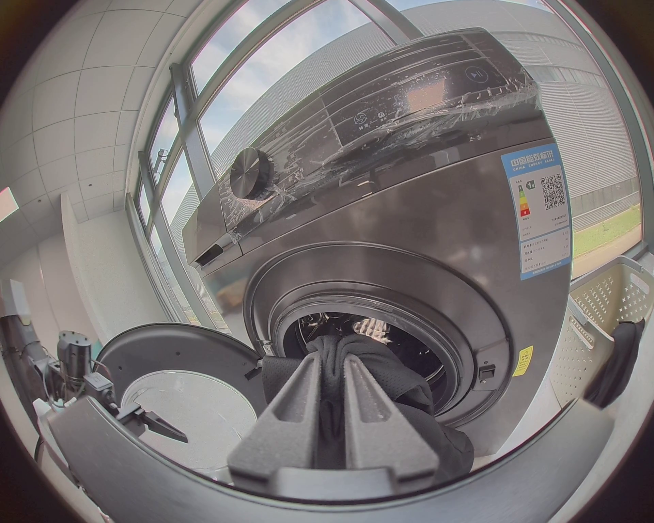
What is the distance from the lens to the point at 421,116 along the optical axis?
0.317 ft

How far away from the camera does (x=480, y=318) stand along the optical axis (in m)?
0.144

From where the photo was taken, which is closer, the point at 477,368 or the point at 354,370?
the point at 354,370

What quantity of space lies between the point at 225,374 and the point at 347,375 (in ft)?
1.101

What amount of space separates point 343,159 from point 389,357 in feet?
0.495

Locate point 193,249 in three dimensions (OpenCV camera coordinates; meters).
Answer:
(-0.267, -0.024, 0.301)

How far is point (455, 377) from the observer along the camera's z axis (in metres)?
0.174

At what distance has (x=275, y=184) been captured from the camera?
0.171m

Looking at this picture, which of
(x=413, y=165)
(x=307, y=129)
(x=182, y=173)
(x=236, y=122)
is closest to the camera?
(x=413, y=165)

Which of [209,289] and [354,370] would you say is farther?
[209,289]

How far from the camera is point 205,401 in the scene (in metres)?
0.242

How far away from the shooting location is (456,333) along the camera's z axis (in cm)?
16.3

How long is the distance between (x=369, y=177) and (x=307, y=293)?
162 mm

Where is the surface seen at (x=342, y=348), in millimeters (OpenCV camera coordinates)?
(8, 47, 89)

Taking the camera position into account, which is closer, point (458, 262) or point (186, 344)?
point (458, 262)

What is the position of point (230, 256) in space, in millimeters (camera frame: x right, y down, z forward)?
(-152, -7, 258)

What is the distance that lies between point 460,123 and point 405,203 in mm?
79

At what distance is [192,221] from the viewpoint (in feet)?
0.949

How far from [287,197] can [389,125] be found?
0.375ft

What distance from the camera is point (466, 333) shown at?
15.7cm

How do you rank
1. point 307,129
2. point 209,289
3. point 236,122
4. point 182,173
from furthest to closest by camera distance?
point 182,173
point 236,122
point 209,289
point 307,129

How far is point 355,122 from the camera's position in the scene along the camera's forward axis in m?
0.121

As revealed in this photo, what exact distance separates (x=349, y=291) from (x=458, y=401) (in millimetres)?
262
